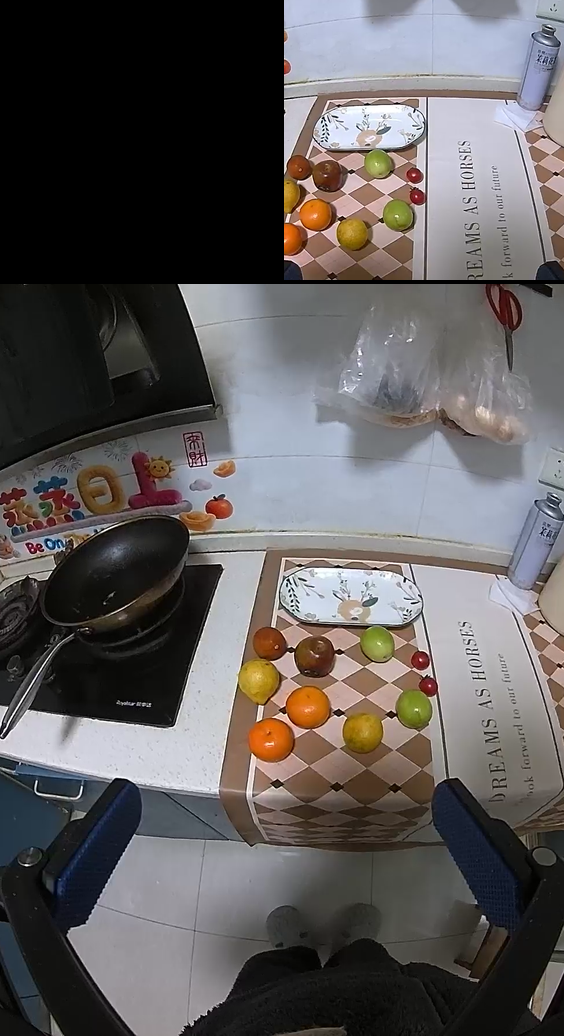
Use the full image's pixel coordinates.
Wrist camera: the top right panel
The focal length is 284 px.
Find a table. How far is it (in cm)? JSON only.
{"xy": [475, 219], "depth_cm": 54.2}
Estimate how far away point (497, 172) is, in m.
0.61
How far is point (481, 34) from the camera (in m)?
0.66
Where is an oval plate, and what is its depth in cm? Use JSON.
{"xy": [328, 139], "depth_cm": 67.1}
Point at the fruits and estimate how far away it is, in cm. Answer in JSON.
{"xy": [316, 215], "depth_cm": 51.0}
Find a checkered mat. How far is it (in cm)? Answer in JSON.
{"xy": [370, 264], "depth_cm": 49.1}
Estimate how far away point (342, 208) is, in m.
0.56
